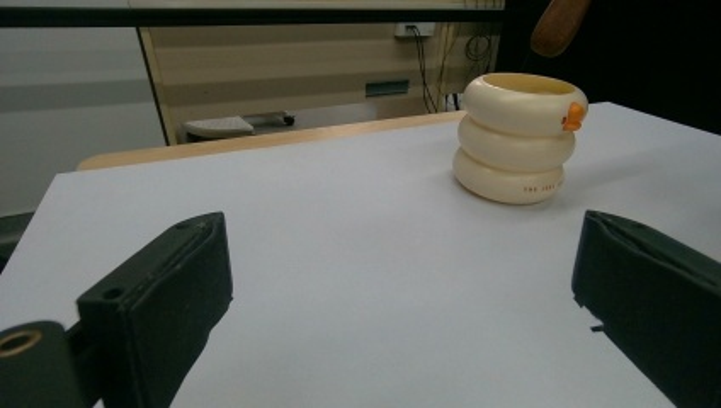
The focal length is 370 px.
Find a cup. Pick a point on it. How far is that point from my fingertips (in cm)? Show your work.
Where the fingertips would meet: at (392, 228), depth ≈ 11.4 cm
Cup: at (517, 138), depth ≈ 30.5 cm
Forward = object depth - fingertip depth = 30.5 - 11.4 = 19.1 cm
Right of the fingertips ≈ 12.0 cm
Down from the fingertips ≈ -6.2 cm
Straight-line distance = sqrt(forward^2 + right^2 + down^2) = sqrt(19.1^2 + 12.0^2 + (-6.2)^2) = 23.4 cm
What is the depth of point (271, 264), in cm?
25.9
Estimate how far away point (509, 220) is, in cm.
31.5
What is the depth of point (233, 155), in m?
0.408
